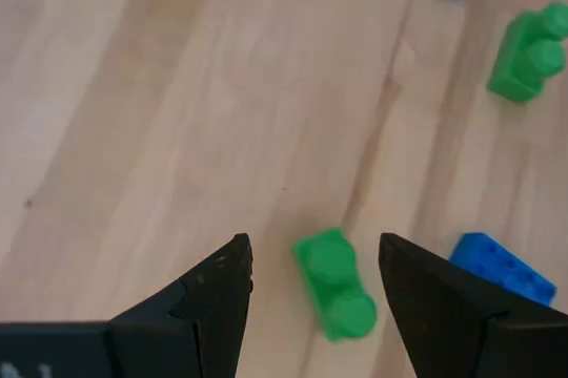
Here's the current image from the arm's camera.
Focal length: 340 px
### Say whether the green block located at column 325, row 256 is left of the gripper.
No.

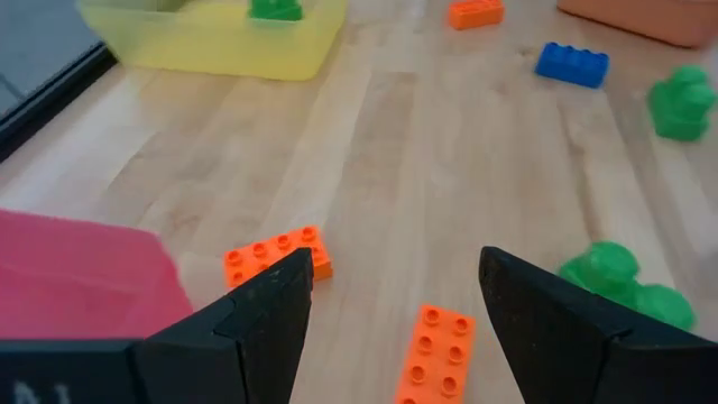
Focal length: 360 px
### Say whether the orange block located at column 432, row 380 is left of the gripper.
No.

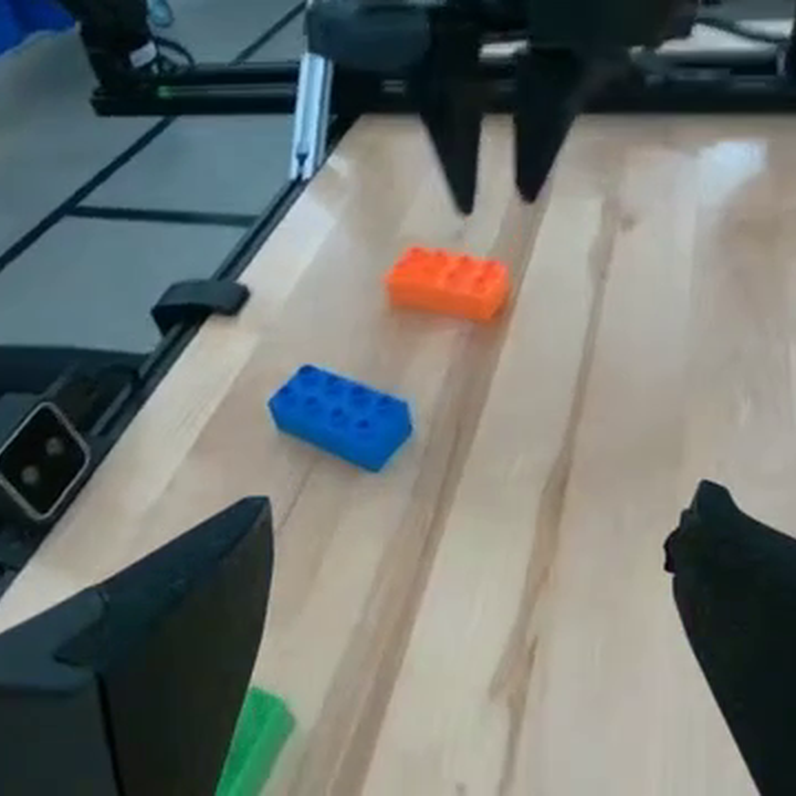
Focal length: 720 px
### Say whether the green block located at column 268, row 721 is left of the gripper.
Yes.

